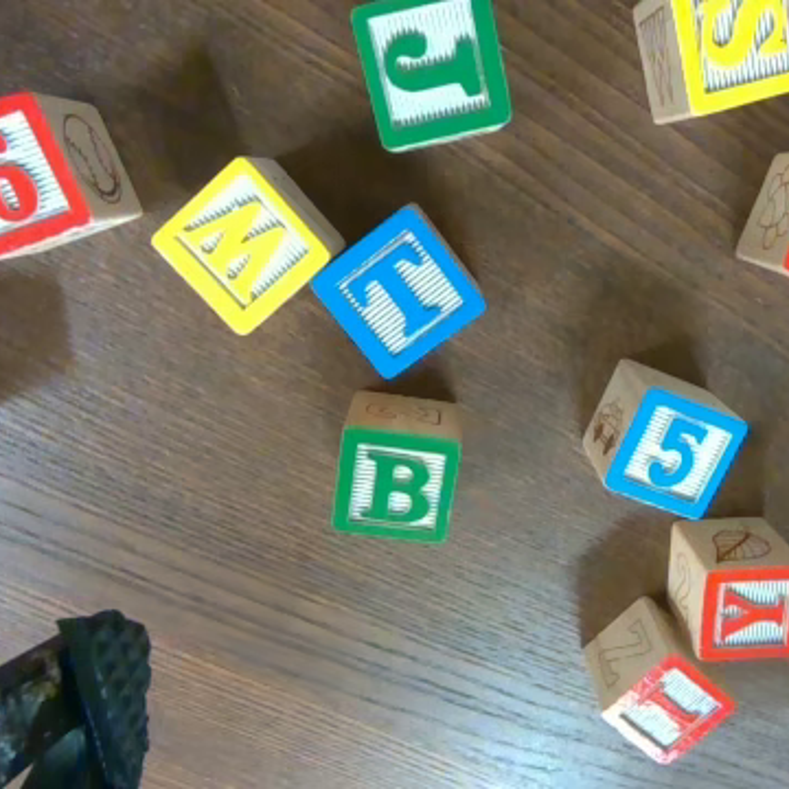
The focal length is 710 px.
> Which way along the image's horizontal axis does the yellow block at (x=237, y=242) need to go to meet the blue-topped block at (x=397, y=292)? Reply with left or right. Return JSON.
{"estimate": "right"}
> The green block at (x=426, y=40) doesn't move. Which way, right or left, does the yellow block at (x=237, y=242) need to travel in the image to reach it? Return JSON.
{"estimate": "right"}
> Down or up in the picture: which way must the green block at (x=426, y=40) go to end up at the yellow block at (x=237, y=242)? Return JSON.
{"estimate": "down"}
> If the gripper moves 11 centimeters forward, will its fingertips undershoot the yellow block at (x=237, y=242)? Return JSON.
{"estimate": false}
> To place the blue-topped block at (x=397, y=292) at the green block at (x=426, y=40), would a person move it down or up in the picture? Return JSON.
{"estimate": "up"}
